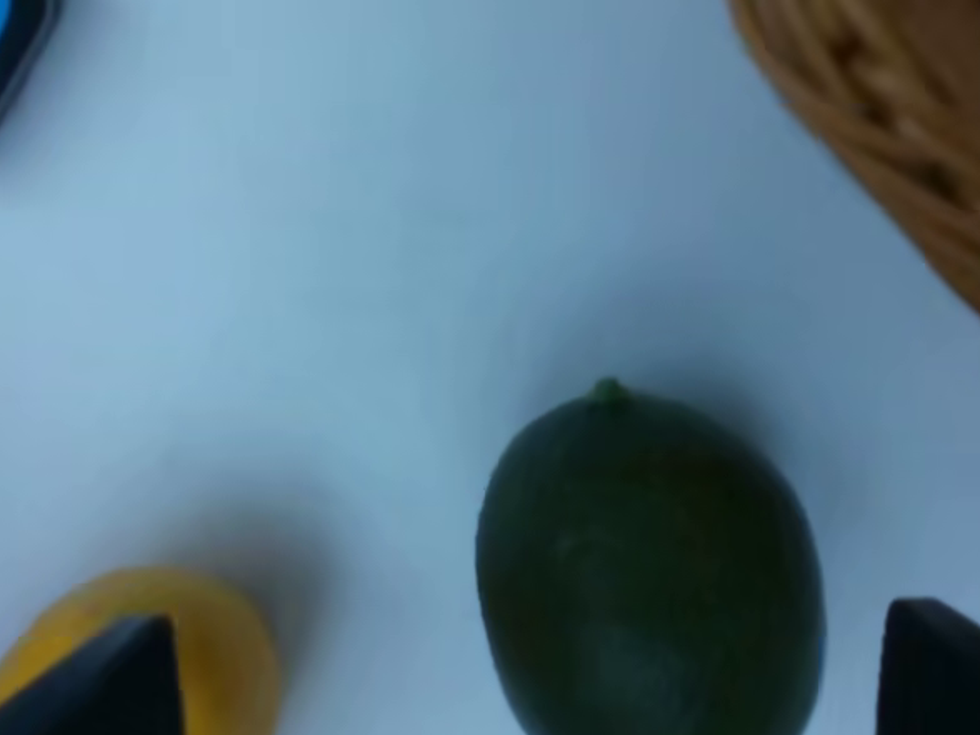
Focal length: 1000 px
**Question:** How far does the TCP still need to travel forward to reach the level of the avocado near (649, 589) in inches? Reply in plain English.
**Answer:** 1.1 in in the pointing direction.

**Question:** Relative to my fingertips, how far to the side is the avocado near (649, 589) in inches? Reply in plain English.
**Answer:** I'd say 0.7 in to the right.

